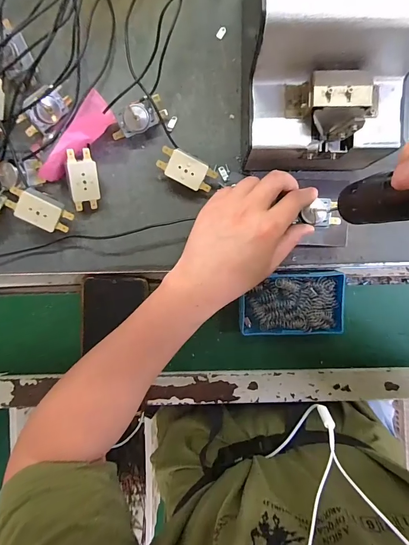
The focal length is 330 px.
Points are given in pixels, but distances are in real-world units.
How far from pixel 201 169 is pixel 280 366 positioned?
247 millimetres

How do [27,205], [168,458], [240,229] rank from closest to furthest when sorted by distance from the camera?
[240,229]
[27,205]
[168,458]

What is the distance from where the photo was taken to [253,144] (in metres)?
0.280

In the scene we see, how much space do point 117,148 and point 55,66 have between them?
107mm

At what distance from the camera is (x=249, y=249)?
0.280 meters

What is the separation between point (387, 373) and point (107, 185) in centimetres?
39.3

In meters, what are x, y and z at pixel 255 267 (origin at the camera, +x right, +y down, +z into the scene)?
(0.044, -0.005, 0.288)

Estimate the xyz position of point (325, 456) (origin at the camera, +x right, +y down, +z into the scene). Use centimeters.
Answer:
(12.8, 19.5, 35.4)

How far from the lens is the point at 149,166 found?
360mm

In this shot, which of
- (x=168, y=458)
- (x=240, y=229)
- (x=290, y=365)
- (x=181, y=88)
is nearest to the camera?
(x=240, y=229)

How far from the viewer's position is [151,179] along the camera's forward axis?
14.18 inches

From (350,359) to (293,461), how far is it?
13.4 cm

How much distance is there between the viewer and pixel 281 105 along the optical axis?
277mm

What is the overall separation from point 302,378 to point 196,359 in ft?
0.427

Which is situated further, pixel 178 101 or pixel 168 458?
pixel 168 458

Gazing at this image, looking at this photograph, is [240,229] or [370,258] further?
[370,258]

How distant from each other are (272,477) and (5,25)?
51.3cm

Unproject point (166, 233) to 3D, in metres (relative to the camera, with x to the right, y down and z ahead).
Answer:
(-0.041, -0.042, 0.363)

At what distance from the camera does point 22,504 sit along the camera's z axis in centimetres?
26.0

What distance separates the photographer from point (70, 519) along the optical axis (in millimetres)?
242

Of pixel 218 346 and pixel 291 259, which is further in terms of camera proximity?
pixel 218 346

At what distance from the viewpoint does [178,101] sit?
0.354 metres

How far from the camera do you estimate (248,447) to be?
15.47 inches
